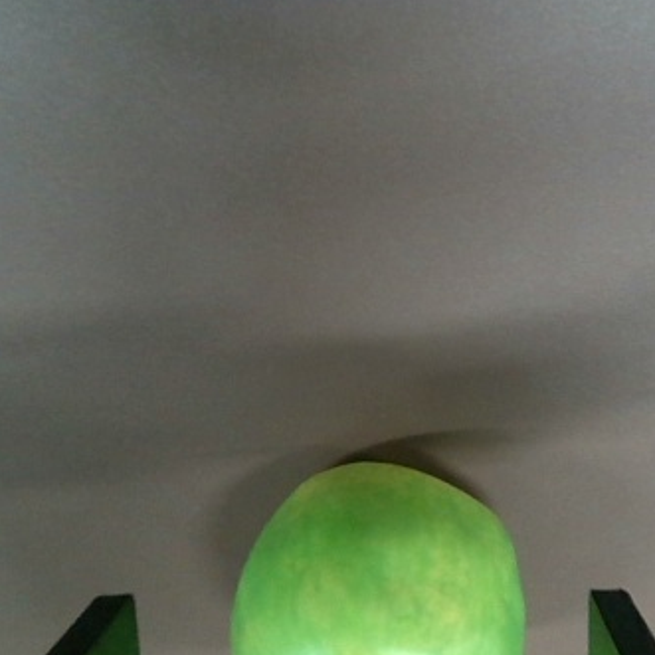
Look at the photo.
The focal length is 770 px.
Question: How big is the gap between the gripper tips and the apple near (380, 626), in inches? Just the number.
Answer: 0.6

